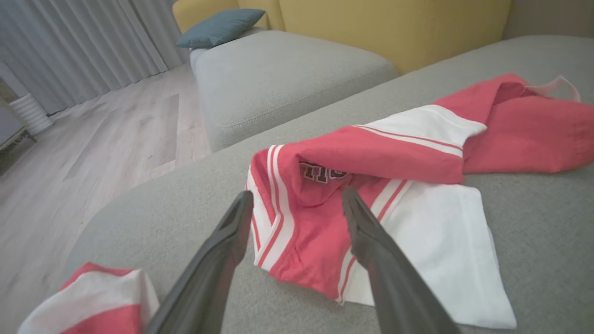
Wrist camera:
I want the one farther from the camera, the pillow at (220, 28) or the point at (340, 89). Looks like the pillow at (220, 28).
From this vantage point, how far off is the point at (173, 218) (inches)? Around 11.2 inches.
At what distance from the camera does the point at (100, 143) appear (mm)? Its depth is about 1591 millimeters.
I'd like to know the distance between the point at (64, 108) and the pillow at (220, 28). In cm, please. My estimate is 299.5 centimeters.
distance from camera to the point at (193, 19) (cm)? Around 222.3 centimeters.
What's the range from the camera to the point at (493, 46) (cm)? 48.9 centimeters or so.
